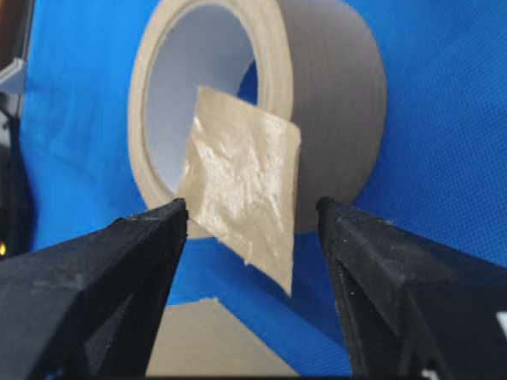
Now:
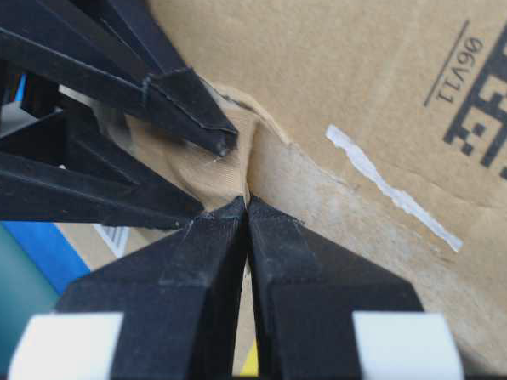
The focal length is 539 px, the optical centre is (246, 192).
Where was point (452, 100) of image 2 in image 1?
out of view
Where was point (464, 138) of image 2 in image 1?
out of view
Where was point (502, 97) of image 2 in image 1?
out of view
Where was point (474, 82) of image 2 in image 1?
out of view
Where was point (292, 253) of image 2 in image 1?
on the gripper
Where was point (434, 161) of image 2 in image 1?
out of view
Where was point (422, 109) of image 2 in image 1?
out of view
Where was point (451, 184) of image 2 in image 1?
out of view
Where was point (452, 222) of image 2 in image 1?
out of view
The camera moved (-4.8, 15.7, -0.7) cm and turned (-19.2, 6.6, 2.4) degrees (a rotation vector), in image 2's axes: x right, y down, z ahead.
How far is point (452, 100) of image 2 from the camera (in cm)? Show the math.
Match in image 1: out of view, so can't triangulate
Estimated depth ≈ 11.8 cm
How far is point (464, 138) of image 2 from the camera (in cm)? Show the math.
Match in image 1: out of view, so can't triangulate
Estimated depth ≈ 11.7 cm
